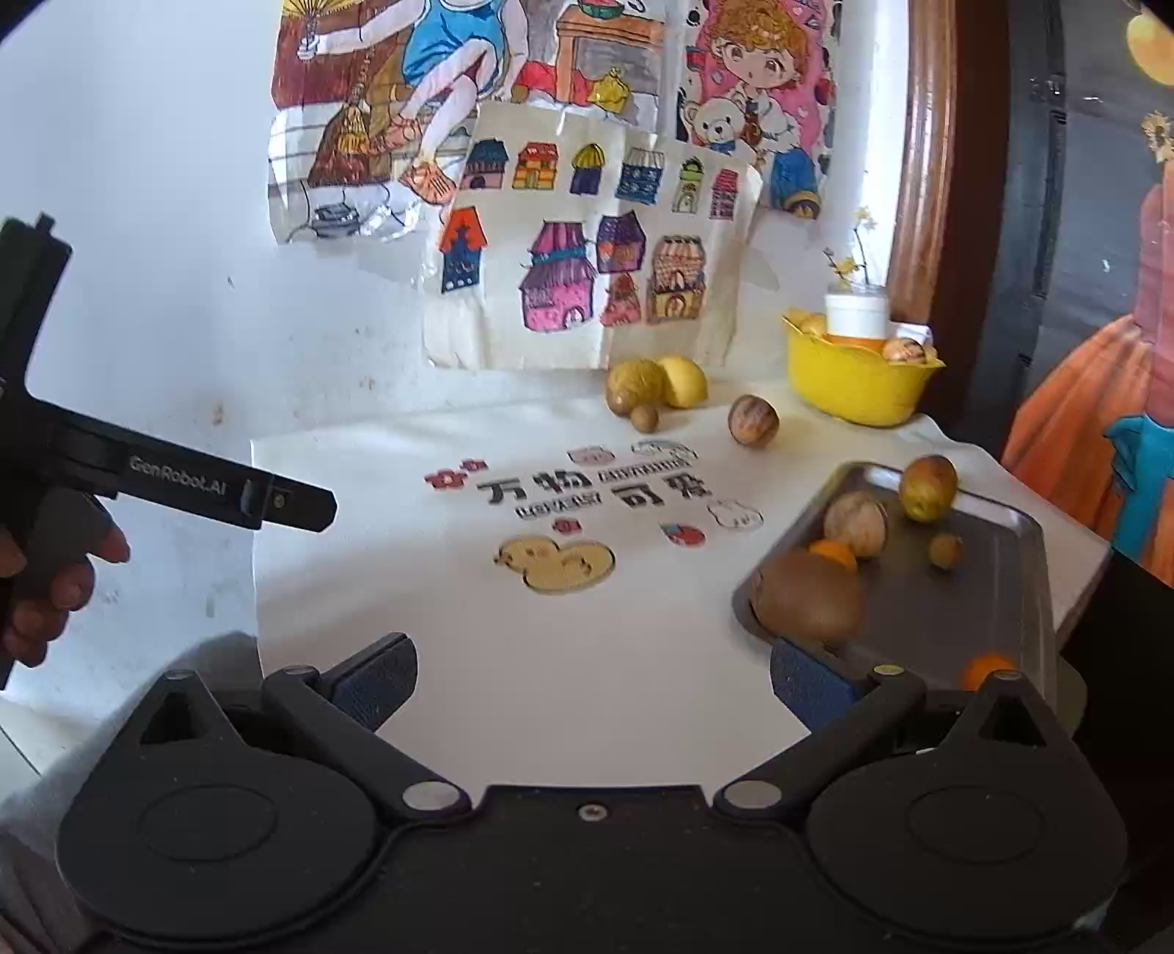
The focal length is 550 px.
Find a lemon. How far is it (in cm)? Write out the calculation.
Position in the image: (687, 389)
Opposite edges: (678, 356), (689, 407)
Apparent size = sqrt((689 - 678)**2 + (407 - 356)**2) = 52 px
True size ~ 5.5 cm
Distance = focal length * true size / apparent size = 550 * 5.5 / 52 = 58.2 cm
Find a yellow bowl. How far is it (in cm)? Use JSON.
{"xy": [850, 382], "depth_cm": 54.4}
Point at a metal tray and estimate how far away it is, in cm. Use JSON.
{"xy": [927, 621], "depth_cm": 29.4}
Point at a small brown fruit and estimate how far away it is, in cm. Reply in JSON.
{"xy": [752, 419], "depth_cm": 48.2}
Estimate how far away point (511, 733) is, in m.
0.220
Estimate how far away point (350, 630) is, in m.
0.258
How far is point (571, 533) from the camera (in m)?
0.356
